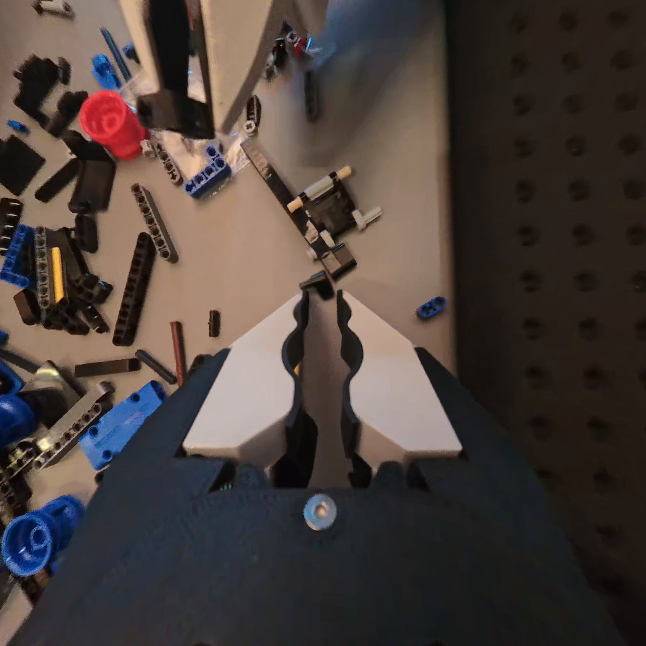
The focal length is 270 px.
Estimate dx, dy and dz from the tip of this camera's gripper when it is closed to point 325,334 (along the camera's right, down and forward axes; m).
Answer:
(0.001, 0.022, 0.004)

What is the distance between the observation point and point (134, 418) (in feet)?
0.52

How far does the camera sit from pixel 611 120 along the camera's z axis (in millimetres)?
127

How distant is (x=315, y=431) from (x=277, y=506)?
0.11 metres

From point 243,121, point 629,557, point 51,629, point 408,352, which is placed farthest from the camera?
point 243,121

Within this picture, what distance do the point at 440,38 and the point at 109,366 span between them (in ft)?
0.91

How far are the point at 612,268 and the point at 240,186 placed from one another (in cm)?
19.8

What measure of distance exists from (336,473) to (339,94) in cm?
22.4

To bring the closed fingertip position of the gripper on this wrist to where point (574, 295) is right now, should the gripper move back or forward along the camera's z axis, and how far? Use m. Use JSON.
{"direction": "back", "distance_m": 0.029}

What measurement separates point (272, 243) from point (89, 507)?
14.1 centimetres

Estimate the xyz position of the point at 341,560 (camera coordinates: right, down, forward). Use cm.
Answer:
(0.3, 3.8, 4.3)

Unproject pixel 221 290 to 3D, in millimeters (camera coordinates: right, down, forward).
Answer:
(-62, -20, 166)

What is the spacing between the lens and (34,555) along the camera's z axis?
151 mm

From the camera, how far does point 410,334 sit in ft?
0.49

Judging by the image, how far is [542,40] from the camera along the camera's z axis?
0.13 m

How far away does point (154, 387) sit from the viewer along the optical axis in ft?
0.53

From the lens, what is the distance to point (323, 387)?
0.15 meters

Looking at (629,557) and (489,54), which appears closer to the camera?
(629,557)

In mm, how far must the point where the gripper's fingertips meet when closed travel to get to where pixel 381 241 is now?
46

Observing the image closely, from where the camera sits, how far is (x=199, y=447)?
63 millimetres

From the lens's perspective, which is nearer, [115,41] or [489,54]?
[489,54]

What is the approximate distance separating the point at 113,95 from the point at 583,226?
26.5 cm

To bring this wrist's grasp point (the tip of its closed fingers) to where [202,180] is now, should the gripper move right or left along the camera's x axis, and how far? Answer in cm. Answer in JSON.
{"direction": "left", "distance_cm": 7.5}

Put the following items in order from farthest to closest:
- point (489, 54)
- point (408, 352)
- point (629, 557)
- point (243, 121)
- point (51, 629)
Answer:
point (243, 121), point (489, 54), point (629, 557), point (408, 352), point (51, 629)

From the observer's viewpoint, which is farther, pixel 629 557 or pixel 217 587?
pixel 629 557

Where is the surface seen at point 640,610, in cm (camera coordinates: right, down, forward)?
(12.9, 11.7, 11.0)

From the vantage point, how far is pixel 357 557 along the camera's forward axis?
0.04 m
